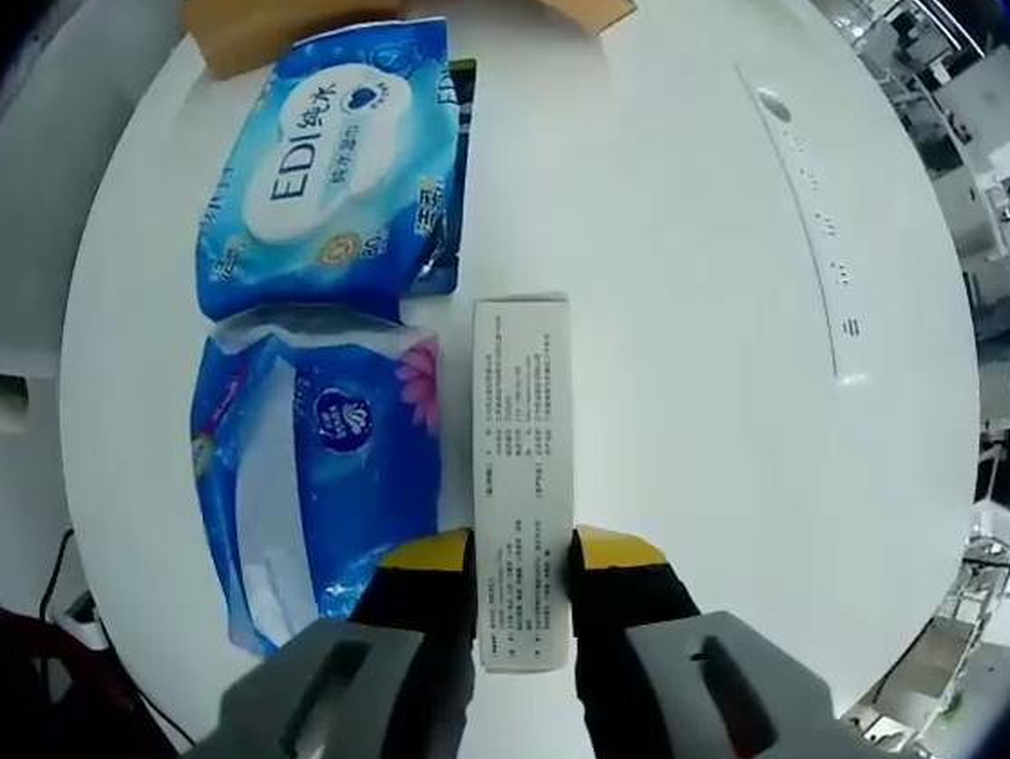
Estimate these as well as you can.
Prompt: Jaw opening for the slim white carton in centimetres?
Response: 2.7 centimetres

